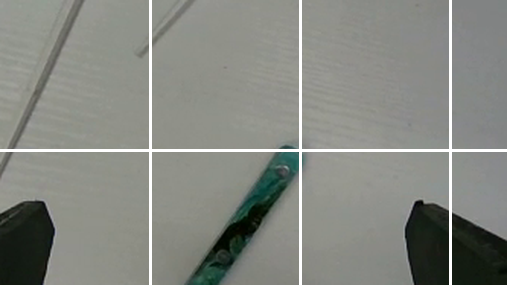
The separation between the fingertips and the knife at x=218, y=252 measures 4.9 inches.
